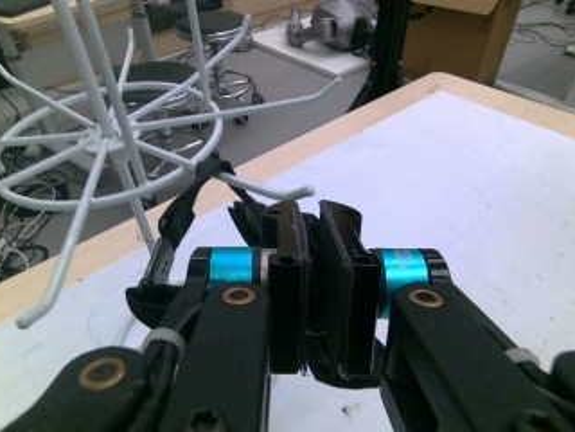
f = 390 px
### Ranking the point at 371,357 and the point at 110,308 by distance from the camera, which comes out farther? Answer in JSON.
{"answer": "point at 110,308"}

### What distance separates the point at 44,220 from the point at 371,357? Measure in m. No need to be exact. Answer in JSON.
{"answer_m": 1.53}

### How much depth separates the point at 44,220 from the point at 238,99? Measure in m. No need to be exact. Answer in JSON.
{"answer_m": 0.50}

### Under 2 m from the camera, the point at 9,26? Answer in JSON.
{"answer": true}

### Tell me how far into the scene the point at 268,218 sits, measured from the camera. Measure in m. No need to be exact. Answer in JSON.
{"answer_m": 0.11}

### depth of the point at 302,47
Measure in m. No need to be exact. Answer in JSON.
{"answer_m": 2.41}

